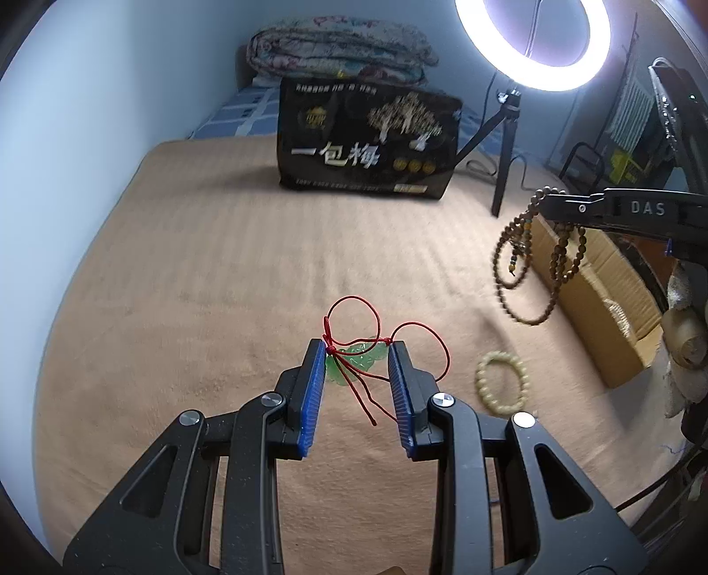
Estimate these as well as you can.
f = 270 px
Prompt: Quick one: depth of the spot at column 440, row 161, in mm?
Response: 332

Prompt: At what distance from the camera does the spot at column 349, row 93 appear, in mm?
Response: 275

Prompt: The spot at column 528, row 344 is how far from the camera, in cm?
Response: 23.5

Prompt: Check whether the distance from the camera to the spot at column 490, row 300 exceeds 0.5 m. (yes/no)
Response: no

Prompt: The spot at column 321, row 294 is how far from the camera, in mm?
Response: 246

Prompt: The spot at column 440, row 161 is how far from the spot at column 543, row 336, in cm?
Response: 25.6

